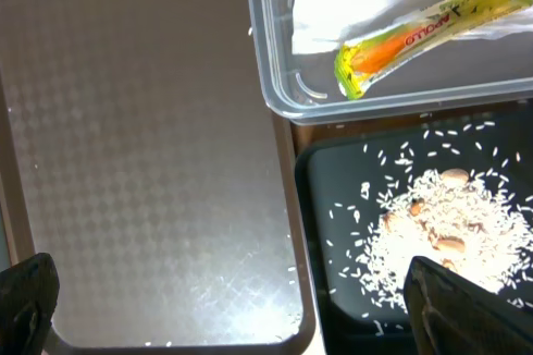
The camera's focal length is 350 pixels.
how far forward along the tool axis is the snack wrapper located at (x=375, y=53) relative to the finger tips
Around 7.3 in.

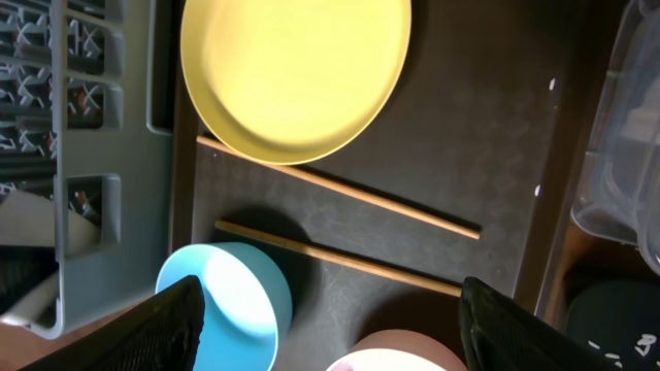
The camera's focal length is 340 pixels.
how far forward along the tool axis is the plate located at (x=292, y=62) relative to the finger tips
Around 7.9 in.

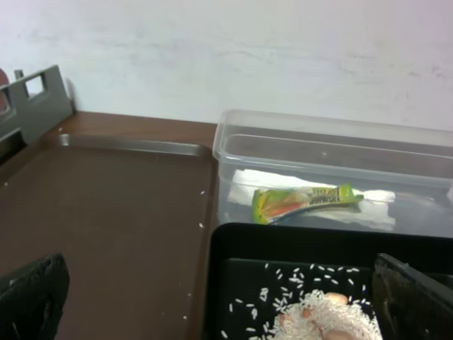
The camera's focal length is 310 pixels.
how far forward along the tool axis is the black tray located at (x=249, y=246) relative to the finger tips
Around 6.9 in.

